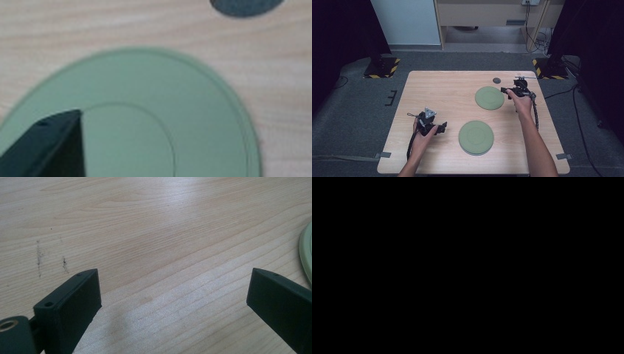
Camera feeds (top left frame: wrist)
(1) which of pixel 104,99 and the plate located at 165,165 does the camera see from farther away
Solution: Pixel 104,99 is further away.
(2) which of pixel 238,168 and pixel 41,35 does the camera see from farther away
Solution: Pixel 41,35 is further away.
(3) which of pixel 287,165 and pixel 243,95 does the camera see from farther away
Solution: Pixel 243,95 is further away.
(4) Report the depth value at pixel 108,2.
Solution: Somewhere near 27 cm.
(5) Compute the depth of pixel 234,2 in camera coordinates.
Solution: That's 24 cm.
